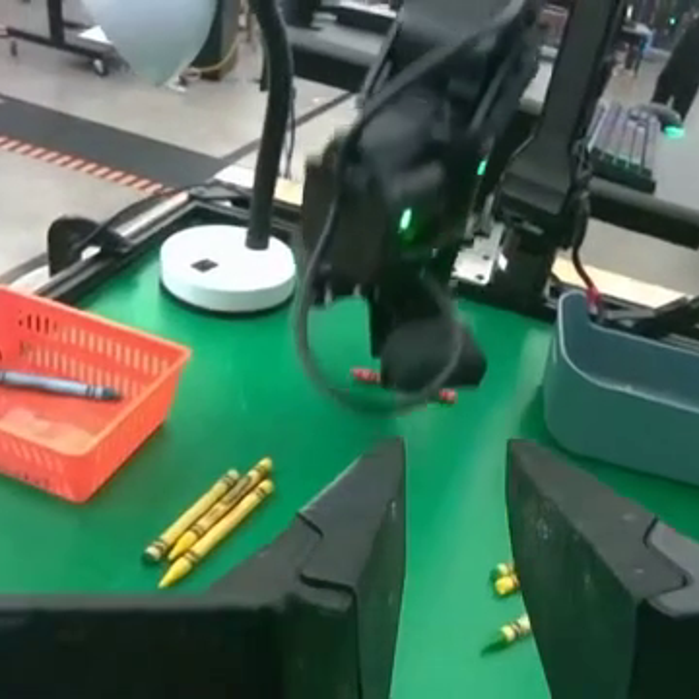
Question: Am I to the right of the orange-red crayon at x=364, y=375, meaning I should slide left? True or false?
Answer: true

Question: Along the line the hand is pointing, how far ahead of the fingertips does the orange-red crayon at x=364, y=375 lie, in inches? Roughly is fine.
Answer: Still 15 in.

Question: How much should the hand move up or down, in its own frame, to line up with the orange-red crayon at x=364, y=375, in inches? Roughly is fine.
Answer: Go 5 in down.

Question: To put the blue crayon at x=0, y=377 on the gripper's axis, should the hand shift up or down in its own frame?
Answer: Go down.

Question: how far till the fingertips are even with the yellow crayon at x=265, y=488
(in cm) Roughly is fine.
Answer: That'd be 25 cm.

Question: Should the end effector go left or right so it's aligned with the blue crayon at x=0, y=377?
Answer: Easy: left.

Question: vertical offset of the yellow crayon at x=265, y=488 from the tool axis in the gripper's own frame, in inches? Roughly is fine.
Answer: It's 6 in down in the gripper's frame.

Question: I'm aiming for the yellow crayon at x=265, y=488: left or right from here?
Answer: That's left.

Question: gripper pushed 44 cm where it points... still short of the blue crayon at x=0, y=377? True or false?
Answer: false

